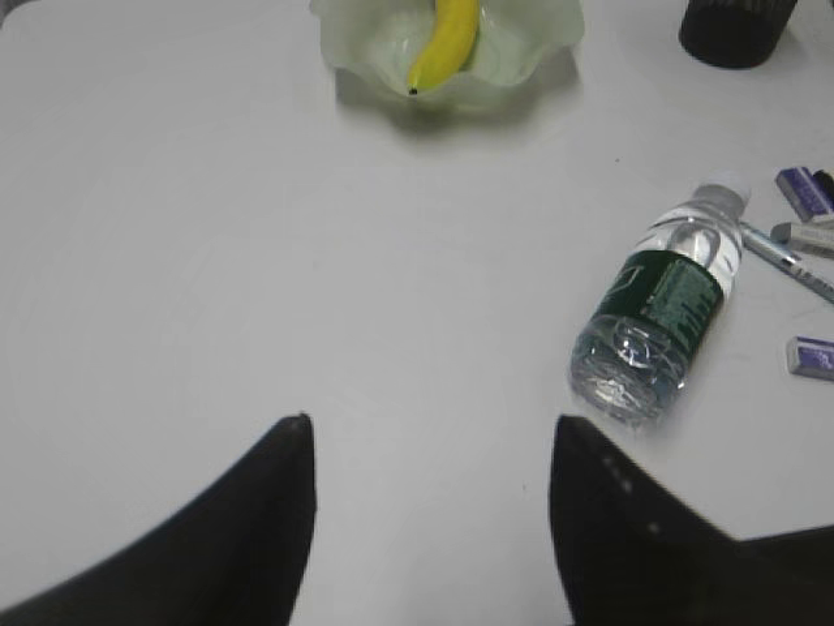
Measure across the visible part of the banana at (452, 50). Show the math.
Physical size ≈ 3.3 cm
Edge pixels: (429, 42), (467, 56)
Size in pixels = √((467 - 429)² + (56 - 42)²) = 40 px
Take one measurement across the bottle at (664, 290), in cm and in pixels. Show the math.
Physical size ≈ 5.5 cm
Edge pixels: (624, 265), (710, 319)
Size in pixels = √((710 - 624)² + (319 - 265)²) = 102 px
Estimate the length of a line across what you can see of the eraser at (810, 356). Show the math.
Physical size ≈ 2.4 cm
Edge pixels: (810, 338), (810, 377)
Size in pixels = 377 - 338 = 39 px
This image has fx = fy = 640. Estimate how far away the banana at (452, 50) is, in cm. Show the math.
Distance = focal length · physical size / size in pixels = 640 · 3.3 / 40 = 52.8 cm
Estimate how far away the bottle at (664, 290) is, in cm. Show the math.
Distance = focal length · physical size / size in pixels = 640 · 5.5 / 102 = 34.5 cm
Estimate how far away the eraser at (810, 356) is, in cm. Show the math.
Distance = focal length · physical size / size in pixels = 640 · 2.4 / 39 = 39.4 cm
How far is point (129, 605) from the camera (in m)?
0.06
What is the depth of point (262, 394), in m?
0.38
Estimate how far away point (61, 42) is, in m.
0.59
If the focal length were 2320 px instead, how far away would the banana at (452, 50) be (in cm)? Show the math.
Distance = focal length · physical size / size in pixels = 2320 · 3.3 / 40 = 191.4 cm
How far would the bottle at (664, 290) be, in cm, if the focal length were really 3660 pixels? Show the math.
Distance = focal length · physical size / size in pixels = 3660 · 5.5 / 102 = 197.4 cm
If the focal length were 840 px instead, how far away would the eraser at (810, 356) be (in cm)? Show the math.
Distance = focal length · physical size / size in pixels = 840 · 2.4 / 39 = 51.7 cm
